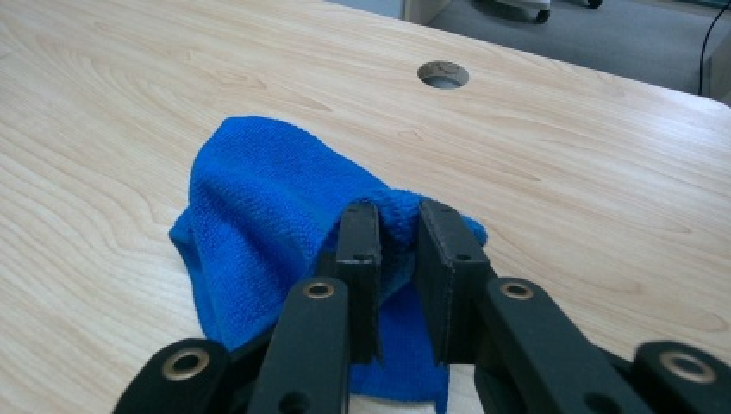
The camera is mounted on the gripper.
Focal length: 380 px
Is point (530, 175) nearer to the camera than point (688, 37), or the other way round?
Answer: point (530, 175)
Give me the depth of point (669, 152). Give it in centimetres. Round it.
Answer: 29
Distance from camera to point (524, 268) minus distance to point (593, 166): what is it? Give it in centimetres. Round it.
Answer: -6
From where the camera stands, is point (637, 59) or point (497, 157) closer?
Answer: point (497, 157)
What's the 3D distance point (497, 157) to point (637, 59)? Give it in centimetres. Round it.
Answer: 160
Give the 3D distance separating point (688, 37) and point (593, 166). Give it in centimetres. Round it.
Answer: 187
